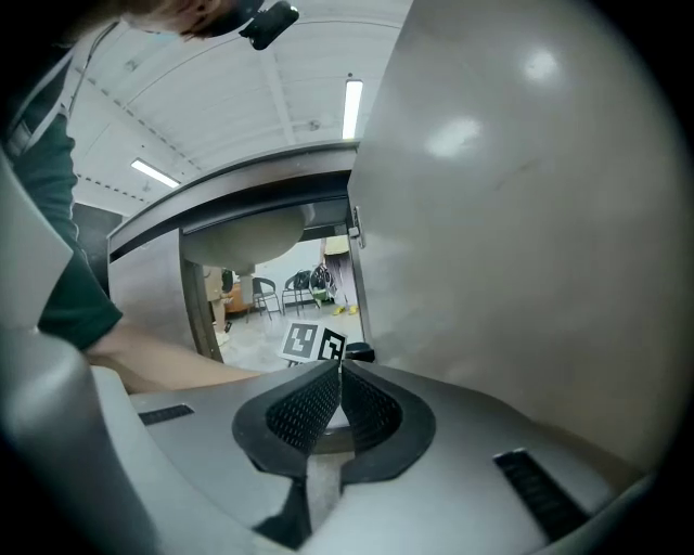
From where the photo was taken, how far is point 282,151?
23.8 centimetres

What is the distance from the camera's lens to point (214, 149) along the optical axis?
1798 mm

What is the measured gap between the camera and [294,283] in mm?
2693

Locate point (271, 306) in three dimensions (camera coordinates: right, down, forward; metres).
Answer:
(-1.358, 0.529, 2.892)

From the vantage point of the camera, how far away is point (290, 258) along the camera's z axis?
10.158ft

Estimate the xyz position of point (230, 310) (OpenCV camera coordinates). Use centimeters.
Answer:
(-201.8, 57.9, 254.0)

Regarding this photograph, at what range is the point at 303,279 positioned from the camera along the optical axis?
103.77 inches

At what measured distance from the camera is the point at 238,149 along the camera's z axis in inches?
79.14

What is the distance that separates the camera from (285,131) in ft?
5.982

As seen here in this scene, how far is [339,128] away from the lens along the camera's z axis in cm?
209.7

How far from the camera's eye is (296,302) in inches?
122.36

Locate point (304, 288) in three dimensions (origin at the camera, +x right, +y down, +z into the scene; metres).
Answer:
(-0.635, 0.173, 2.540)
